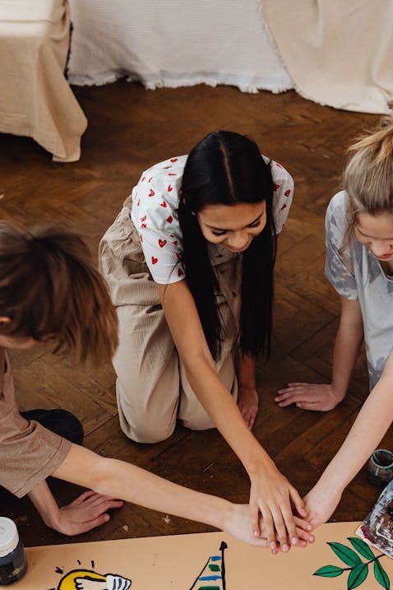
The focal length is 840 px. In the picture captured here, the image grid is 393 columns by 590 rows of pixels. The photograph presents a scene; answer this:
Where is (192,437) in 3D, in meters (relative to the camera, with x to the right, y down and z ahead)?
(-0.01, 0.28, 1.66)

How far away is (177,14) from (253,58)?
0.92ft

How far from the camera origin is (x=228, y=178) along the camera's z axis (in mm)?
1273

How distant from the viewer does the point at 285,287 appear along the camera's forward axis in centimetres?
202

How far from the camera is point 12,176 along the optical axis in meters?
2.45

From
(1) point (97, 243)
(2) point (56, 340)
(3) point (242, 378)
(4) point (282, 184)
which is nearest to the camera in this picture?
(2) point (56, 340)

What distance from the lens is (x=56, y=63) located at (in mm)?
2392

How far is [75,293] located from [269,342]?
63cm

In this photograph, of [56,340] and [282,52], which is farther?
[282,52]

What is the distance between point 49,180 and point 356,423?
53.6 inches

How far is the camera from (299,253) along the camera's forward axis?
2.12 m

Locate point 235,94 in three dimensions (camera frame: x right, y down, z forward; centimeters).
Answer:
(13, -66, 280)

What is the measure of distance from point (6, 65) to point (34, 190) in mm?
351

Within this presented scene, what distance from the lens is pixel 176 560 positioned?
4.54ft

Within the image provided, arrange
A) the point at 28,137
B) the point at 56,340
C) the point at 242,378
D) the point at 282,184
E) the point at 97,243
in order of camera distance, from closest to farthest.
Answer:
the point at 56,340 → the point at 282,184 → the point at 242,378 → the point at 97,243 → the point at 28,137

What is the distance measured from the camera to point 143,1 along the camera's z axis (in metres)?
2.68

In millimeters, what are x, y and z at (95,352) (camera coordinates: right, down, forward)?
(-143, 82, 1198)

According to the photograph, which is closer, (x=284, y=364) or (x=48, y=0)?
(x=284, y=364)

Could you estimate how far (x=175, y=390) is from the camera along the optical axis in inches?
64.0

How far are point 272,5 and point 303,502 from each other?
179cm

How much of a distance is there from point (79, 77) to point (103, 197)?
70cm

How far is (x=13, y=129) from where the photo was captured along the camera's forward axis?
8.16ft

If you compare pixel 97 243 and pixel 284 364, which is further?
pixel 97 243
